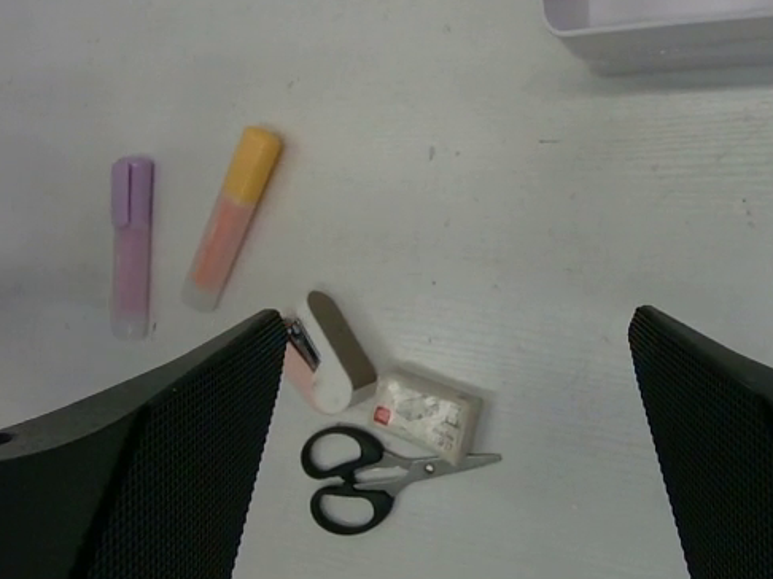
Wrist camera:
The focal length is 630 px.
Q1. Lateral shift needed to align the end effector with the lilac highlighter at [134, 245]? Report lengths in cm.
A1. 21 cm left, roughly.

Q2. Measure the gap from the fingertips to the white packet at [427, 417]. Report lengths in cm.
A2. Around 18 cm to the white packet at [427, 417].

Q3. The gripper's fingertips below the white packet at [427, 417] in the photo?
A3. No.

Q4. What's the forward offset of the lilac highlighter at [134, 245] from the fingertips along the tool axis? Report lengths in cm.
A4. Roughly 17 cm ahead of the tips.

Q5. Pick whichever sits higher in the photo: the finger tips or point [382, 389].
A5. The finger tips are higher in the photo.

